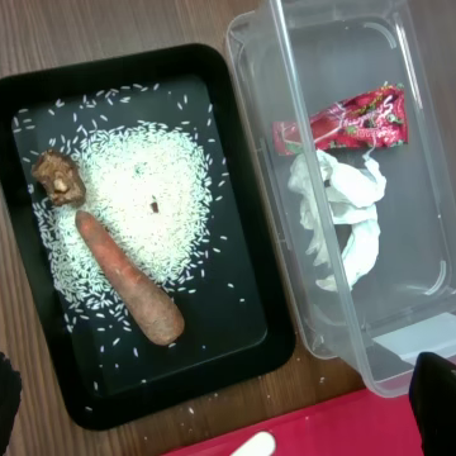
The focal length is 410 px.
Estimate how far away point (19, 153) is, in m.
0.333
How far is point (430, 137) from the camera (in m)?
0.415
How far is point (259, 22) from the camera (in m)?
0.321
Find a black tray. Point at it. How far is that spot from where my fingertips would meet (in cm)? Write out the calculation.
Where the fingertips would meet: pixel (210, 374), depth ≈ 9.5 cm
Black tray: pixel (237, 341), depth ≈ 37.2 cm
Ahead = object depth - fingertip depth = 37.2 - 9.5 = 27.7 cm
Right of the fingertips ≈ 2.1 cm
Down from the fingertips ≈ 6.8 cm
Straight-line distance = sqrt(ahead^2 + right^2 + down^2) = sqrt(27.7^2 + 2.1^2 + 6.8^2) = 28.6 cm
